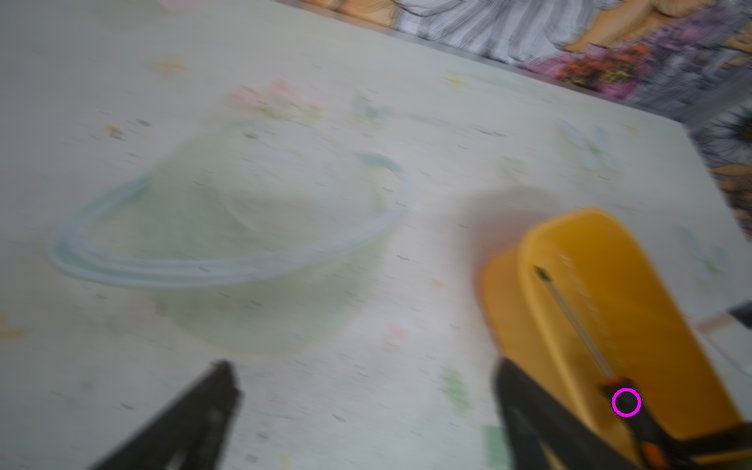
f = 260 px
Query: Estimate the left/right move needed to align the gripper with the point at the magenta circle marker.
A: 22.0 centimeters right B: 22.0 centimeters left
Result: A: 22.0 centimeters right
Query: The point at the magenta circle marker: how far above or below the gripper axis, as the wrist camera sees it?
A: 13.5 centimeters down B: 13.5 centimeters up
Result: A: 13.5 centimeters down
